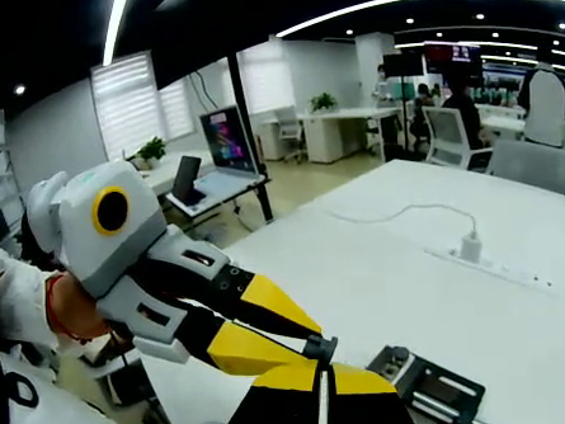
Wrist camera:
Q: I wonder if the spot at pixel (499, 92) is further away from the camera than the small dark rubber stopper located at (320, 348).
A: Yes
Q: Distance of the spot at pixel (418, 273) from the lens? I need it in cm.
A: Roughly 46.0 cm
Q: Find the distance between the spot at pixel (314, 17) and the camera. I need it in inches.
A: Roughly 153.1 in
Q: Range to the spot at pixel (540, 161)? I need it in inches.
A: Roughly 25.7 in
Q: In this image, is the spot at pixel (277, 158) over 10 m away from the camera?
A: No
